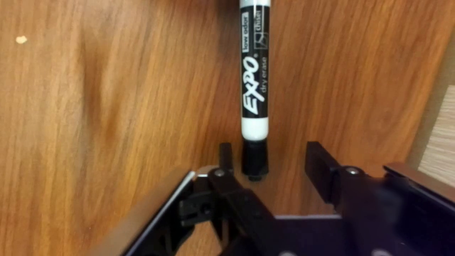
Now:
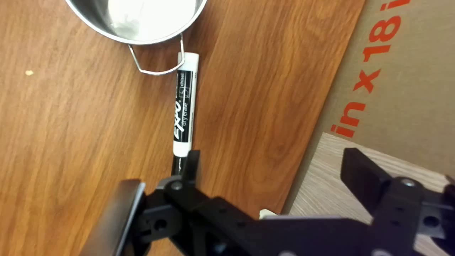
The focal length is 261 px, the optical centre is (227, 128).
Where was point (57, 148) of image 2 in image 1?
[74, 145]
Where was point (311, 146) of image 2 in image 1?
[430, 109]
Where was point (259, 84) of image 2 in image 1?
[351, 22]
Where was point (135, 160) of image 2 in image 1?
[182, 153]
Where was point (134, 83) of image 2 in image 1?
[170, 40]
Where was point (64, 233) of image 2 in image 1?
out of view
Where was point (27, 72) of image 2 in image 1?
[18, 40]
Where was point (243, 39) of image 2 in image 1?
out of view
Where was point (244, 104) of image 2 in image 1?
[330, 54]
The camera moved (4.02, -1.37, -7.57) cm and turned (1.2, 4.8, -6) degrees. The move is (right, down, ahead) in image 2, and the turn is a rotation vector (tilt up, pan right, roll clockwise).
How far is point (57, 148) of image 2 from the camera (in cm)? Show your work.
In image 1: (74, 145)
Lens distortion: small
With the camera's turn undone = (74, 145) rotated by (-1.2, -4.8, 6) degrees = (42, 133)
Parallax in x = 42 − 57 = -15 px
Pixels from centre = 42 − 227 = -185 px
Depth = (focal length × move right − pixels from centre × move ahead) / parallax = (261 × 4.02 − (-185) × (-7.57)) / (-15) = (1049.22 − 1400.45) / (-15) = -351.23 / (-15) = 23.4 cm
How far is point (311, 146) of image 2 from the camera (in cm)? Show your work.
In image 1: (430, 109)
Lens distortion: small
With the camera's turn undone = (430, 109) rotated by (-1.2, -4.8, 6) degrees = (397, 134)
Parallax in x = 397 − 311 = 86 px
Pixels from centre = 397 − 227 = 170 px
Depth = (focal length × move right − pixels from centre × move ahead) / parallax = (261 × 4.02 − 170 × (-7.57)) / 86 = (1049.22 − (-1286.9)) / 86 = 2336.12 / 86 = 27.2 cm
